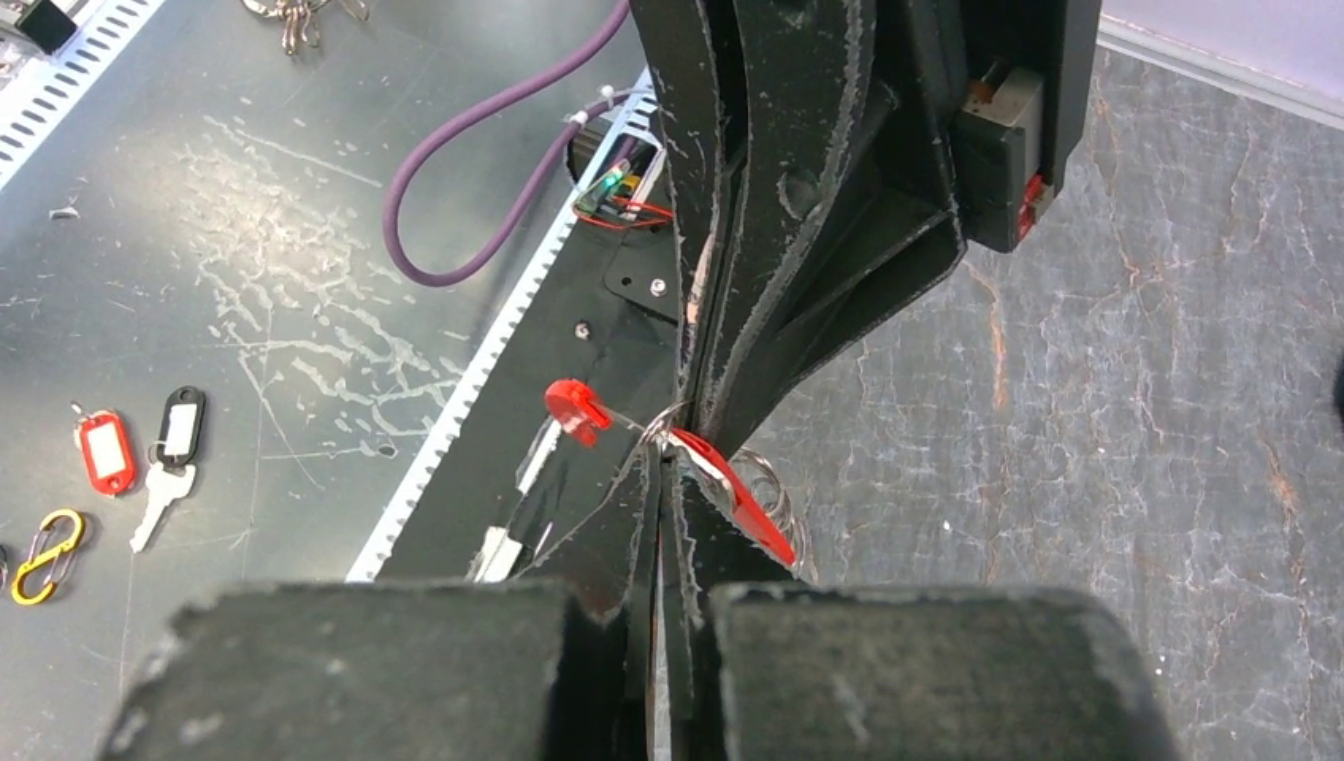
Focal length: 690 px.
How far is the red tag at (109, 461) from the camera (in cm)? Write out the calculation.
Real span ≈ 5.0 cm
Opposite edges: (95, 412), (118, 493)
Span in pixels = sqrt((118 - 95)^2 + (493 - 412)^2) = 84 px
Depth = focal length * real span / span in pixels = 690 * 5.0 / 84 = 41.1 cm
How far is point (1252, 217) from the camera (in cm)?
44.6
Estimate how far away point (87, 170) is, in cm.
44.5
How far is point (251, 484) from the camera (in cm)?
38.9
